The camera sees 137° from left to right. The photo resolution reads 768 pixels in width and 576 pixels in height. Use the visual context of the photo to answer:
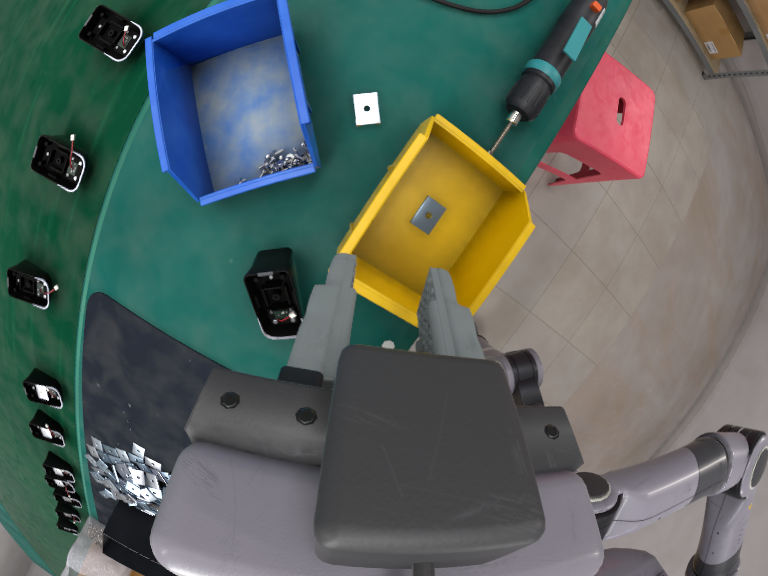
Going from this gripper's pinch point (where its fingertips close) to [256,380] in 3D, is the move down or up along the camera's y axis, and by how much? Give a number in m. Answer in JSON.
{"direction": "down", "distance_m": 0.023}

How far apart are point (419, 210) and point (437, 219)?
0.02 meters

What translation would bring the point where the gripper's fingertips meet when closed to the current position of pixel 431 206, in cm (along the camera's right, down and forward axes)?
(3.6, -6.5, 9.6)

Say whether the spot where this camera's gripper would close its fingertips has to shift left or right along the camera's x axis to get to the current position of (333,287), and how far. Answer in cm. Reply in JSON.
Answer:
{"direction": "left", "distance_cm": 2.2}

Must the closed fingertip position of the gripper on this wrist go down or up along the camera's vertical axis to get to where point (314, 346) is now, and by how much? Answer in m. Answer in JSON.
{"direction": "down", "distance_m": 0.019}

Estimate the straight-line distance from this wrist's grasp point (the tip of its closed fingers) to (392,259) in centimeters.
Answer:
11.3

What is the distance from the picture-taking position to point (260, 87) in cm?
20.8

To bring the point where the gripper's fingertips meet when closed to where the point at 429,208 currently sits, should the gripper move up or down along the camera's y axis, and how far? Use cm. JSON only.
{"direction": "up", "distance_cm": 6.3}

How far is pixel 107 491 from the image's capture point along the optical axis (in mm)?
339

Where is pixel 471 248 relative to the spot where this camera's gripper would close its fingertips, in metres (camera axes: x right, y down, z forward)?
(0.071, -0.031, 0.103)

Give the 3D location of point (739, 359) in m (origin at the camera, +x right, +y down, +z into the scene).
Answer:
(3.097, 0.623, 1.502)

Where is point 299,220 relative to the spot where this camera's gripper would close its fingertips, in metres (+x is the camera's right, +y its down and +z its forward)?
(-0.071, -0.053, 0.093)

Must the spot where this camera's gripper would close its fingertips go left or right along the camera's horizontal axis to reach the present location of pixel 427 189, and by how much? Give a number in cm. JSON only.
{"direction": "right", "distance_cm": 3.3}

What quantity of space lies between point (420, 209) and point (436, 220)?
0.02m

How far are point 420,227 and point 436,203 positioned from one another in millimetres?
24

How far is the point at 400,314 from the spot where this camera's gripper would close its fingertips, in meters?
0.06

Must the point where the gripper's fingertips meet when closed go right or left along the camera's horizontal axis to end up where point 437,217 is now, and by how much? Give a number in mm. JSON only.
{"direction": "right", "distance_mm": 42}

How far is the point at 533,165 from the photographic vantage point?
257mm

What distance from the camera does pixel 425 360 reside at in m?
0.06

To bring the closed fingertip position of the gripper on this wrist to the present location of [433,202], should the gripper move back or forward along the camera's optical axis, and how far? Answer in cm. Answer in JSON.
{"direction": "forward", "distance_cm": 9.5}
